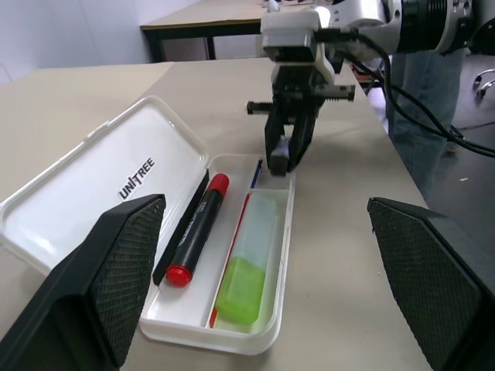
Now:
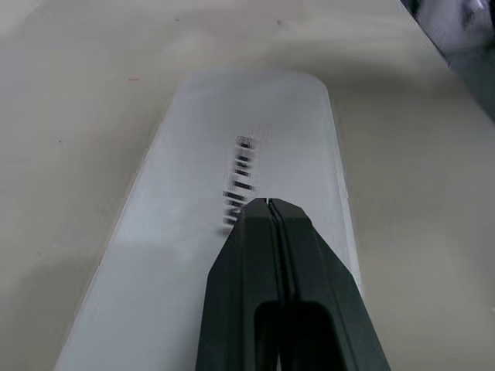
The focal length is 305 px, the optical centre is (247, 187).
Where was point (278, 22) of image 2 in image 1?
hidden
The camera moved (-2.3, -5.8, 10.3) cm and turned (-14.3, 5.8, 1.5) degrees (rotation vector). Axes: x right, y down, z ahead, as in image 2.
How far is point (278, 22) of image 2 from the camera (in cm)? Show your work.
Match in image 1: hidden, so can't triangulate
Depth ≈ 30.8 cm
